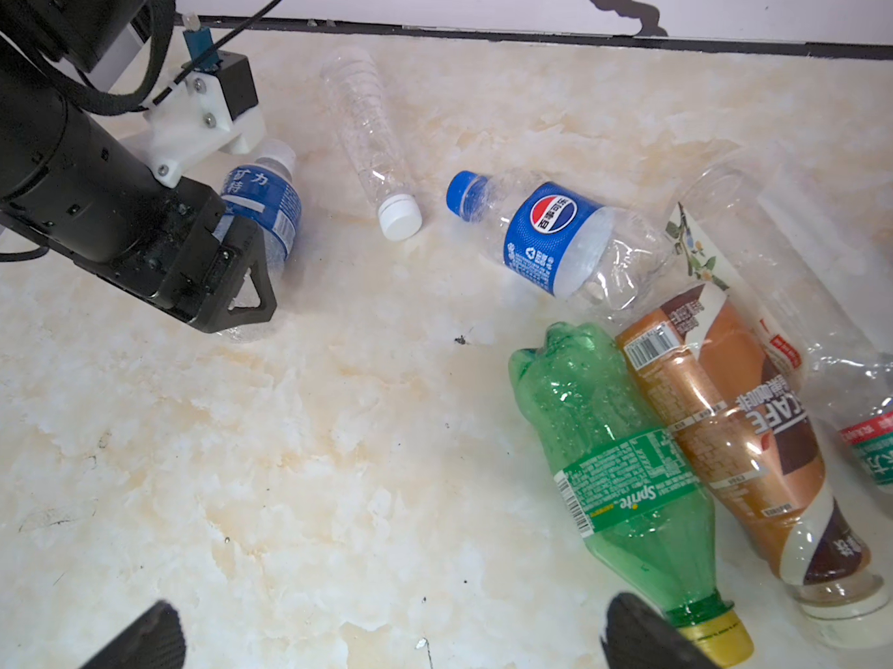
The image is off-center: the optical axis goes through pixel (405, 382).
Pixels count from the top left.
Find the displacement vector from the gripper fingertips to the green bottle, in meters, with components along the camera axes, x right, y up, z backward.
0.110, 0.001, -0.106
